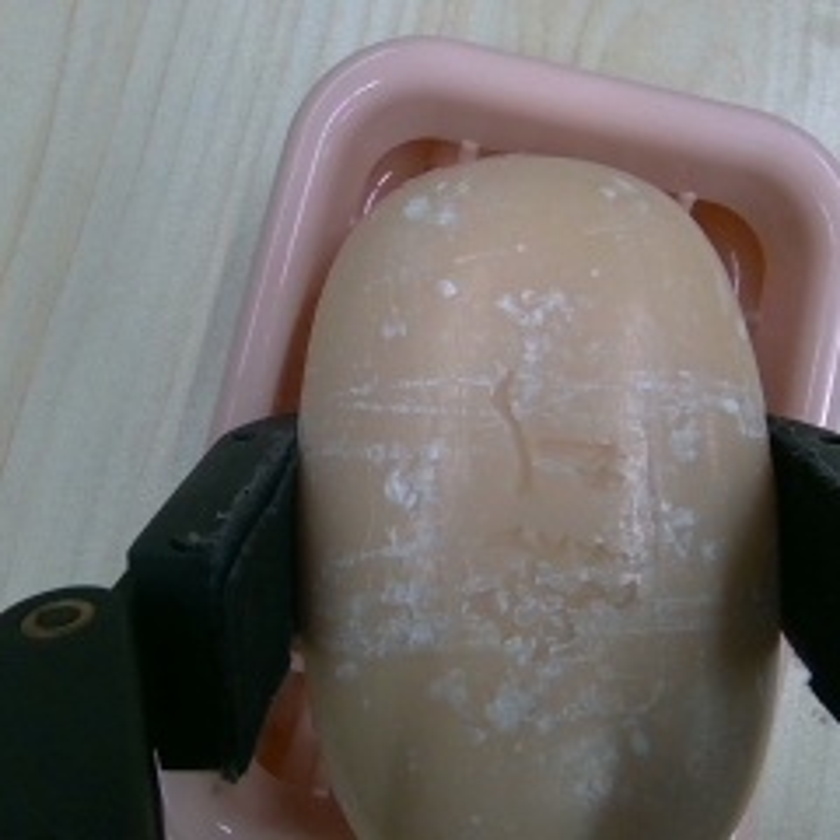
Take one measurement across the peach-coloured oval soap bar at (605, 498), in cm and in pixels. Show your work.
Physical span ≈ 5.1 cm
Edges: (302, 498), (771, 498)
Span in pixels = 771 − 302 = 469 px
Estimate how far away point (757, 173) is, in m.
0.11
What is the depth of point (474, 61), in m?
0.11
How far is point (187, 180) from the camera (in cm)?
13.9
